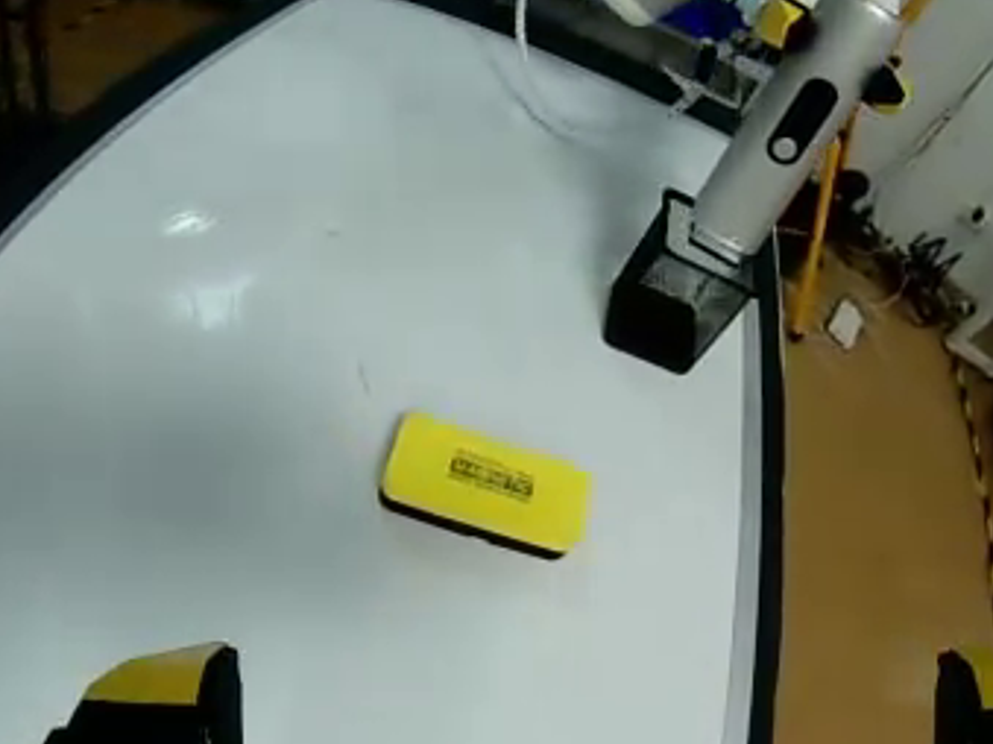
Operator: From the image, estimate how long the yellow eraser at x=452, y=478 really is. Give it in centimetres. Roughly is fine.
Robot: ~11 cm
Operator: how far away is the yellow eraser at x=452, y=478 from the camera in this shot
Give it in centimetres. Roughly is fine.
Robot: ~32 cm
